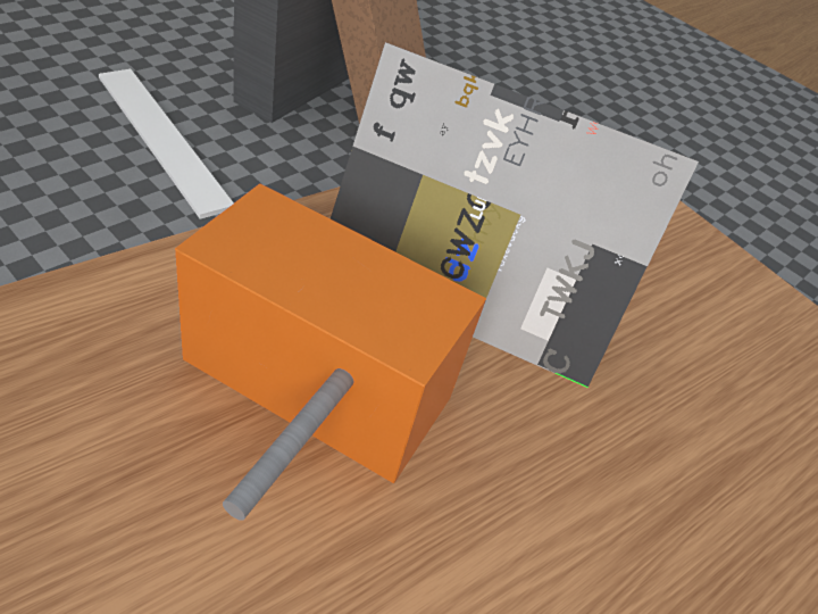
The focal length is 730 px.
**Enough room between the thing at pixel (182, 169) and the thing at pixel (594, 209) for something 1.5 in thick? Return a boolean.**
True

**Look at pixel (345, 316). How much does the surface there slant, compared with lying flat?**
About 0 deg.

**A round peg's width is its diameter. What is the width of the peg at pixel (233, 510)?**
About 0.3 in.

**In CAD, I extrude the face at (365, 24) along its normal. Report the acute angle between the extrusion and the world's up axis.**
About 90 deg.

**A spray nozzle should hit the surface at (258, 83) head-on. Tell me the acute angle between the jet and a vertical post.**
About 90 deg.

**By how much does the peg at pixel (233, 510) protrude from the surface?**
About 2.5 in.

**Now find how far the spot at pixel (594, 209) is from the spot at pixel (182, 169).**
About 8.8 in.

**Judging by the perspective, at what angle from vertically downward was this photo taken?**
About 45 deg.

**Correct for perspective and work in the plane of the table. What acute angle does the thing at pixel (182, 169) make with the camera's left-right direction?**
About 55 deg.

